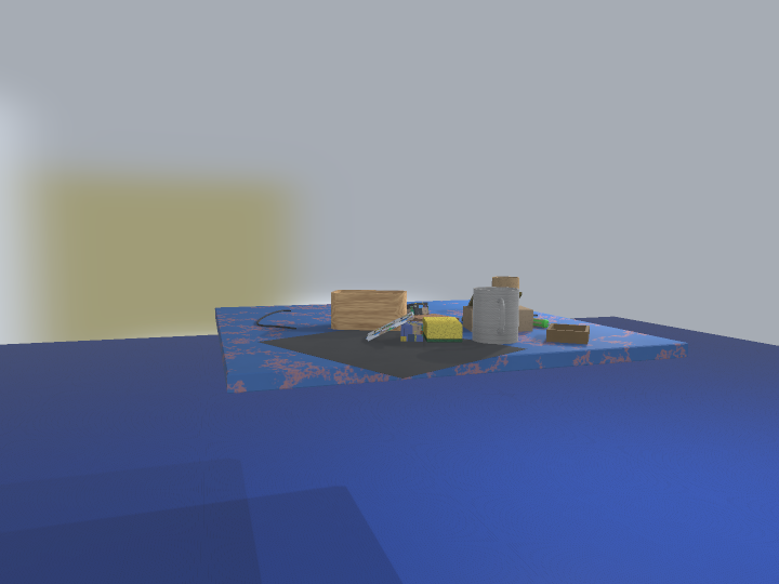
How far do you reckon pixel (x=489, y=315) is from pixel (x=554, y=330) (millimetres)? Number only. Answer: 140
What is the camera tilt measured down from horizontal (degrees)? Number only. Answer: 5
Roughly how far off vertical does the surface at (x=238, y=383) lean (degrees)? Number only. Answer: 0
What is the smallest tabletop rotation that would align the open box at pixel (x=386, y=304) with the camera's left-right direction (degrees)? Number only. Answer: 6
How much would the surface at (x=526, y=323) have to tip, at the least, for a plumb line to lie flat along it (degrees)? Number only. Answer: 0
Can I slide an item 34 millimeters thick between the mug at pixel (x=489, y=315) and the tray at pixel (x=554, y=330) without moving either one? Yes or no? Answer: yes
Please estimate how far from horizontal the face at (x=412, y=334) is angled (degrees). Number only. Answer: 90
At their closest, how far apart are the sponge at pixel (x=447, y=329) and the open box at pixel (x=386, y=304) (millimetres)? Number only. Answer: 58
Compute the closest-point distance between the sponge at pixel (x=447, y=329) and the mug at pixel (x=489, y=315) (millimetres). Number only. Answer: 24
